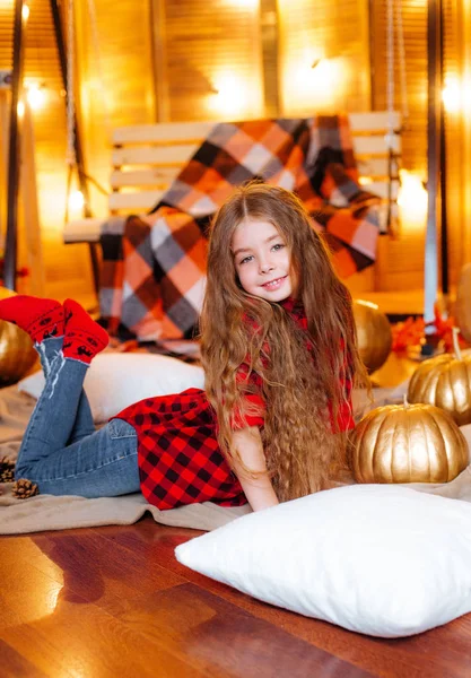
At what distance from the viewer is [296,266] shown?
173 centimetres

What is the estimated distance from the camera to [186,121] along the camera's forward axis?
519 cm

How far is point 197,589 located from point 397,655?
38 centimetres

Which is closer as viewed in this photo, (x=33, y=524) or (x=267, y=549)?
(x=267, y=549)

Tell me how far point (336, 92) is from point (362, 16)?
1.40 ft

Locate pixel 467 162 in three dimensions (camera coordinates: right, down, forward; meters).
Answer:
(1.33, -1.01, 5.13)

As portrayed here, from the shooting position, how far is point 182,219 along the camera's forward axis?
3.70 meters

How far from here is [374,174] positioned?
4031mm

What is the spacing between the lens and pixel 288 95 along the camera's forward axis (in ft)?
16.6

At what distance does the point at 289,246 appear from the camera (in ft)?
5.61

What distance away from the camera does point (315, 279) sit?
5.69 feet

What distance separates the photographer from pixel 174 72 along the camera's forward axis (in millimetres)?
5156

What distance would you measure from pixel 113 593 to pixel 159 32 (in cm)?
429

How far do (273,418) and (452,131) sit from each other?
3.92 m

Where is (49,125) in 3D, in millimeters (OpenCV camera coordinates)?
(-1091, -1247, 5246)

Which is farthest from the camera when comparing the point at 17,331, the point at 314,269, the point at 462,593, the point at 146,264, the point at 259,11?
the point at 259,11

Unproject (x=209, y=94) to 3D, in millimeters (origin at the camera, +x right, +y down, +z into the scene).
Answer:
(-149, -1400, 5129)

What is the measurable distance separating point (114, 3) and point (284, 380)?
4.10m

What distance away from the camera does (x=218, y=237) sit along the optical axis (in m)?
1.70

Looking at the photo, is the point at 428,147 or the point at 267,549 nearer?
the point at 267,549

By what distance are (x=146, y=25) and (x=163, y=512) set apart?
3.98 m

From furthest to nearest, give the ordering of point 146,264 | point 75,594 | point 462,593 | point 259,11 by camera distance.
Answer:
point 259,11 > point 146,264 > point 75,594 > point 462,593

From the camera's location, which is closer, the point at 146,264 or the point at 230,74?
the point at 146,264
